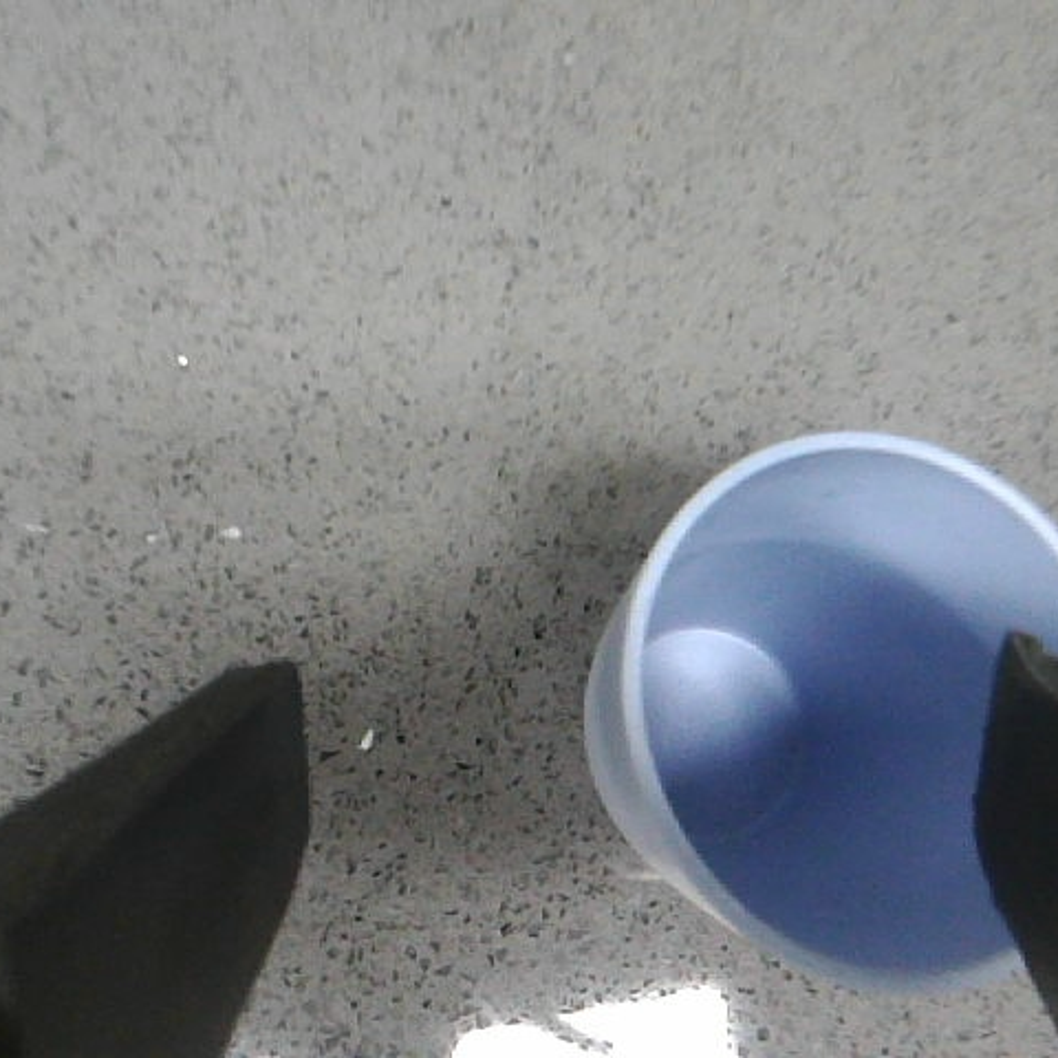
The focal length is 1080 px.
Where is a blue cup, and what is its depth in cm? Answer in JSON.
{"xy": [787, 693], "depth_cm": 25.9}
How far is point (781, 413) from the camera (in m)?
0.281
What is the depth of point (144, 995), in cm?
7.7
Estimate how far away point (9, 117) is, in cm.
26.1
